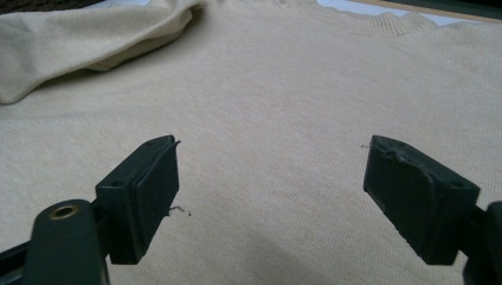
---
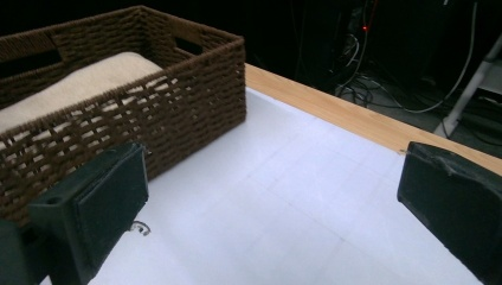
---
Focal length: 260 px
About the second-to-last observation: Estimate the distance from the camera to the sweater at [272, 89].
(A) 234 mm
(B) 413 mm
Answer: A
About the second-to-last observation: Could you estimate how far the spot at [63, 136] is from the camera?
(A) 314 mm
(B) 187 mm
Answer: B
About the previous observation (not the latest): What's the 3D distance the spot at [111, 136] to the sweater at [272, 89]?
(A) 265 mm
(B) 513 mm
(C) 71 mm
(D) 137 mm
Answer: D
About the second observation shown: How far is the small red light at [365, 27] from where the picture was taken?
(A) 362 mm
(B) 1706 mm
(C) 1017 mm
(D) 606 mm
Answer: B
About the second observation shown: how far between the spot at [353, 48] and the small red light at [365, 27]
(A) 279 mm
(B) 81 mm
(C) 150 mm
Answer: C
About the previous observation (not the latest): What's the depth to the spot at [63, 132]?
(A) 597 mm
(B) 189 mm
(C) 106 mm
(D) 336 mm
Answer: B
